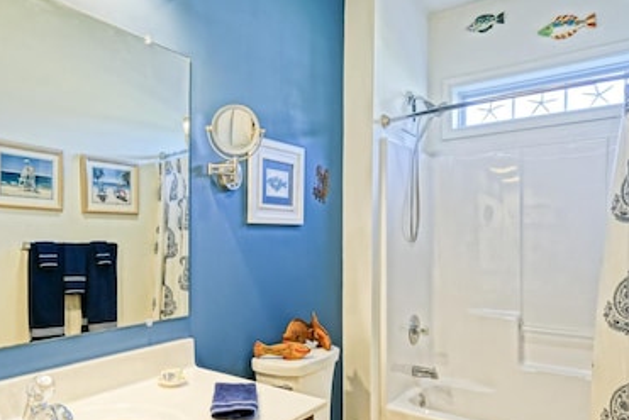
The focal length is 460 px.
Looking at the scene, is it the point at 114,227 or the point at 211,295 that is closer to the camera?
the point at 114,227

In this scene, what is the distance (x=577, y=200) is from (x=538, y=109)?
22.4 inches

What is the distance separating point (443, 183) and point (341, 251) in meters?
0.92

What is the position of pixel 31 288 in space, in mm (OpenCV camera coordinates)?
(-734, 203, 1083)

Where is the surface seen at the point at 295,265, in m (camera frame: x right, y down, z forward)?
(-0.10, 0.26, 2.07)

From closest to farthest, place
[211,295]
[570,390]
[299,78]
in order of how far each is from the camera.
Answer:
[211,295]
[299,78]
[570,390]

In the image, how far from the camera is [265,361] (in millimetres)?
1676

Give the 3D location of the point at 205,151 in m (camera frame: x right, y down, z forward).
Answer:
(-0.40, -0.20, 1.62)

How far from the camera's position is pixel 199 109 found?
1605 millimetres

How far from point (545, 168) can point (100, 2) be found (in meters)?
2.40

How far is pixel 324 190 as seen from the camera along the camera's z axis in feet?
7.63

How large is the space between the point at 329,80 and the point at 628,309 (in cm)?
159

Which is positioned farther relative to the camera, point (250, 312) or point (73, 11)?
point (250, 312)

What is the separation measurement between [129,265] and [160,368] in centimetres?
35

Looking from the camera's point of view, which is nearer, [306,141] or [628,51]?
[306,141]

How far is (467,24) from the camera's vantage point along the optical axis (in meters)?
3.04

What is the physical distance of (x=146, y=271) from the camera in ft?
4.55

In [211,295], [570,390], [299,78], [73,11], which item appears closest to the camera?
[73,11]

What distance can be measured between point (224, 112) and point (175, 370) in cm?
93

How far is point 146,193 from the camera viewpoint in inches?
55.2

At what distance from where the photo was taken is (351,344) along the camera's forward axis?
238 centimetres

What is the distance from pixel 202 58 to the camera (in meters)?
1.64

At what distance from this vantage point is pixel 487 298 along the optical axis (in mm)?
2809
